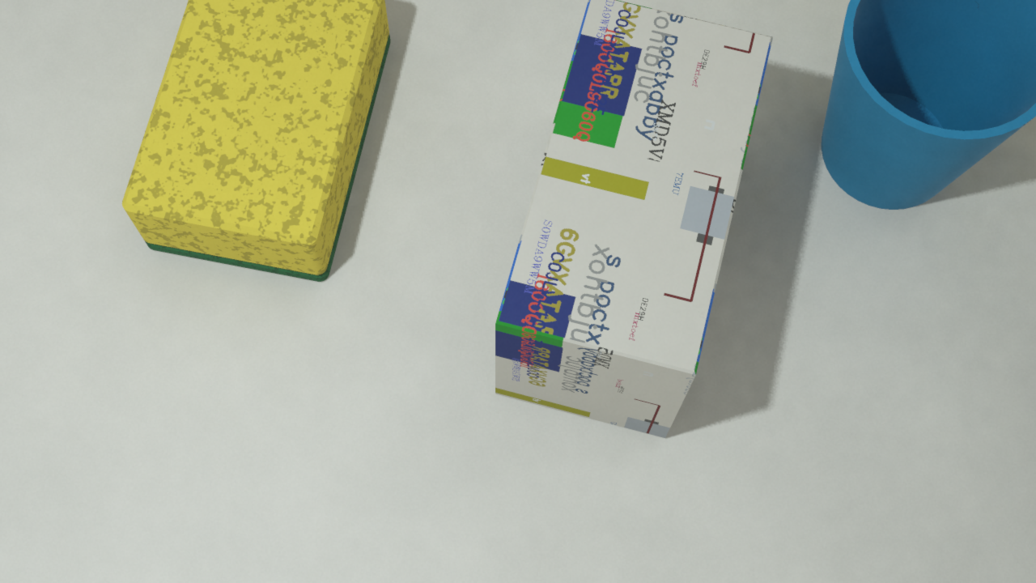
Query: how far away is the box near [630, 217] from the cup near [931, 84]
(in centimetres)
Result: 16.0
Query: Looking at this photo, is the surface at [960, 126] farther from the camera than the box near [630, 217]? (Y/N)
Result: Y.
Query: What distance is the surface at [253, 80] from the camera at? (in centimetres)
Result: 47.4
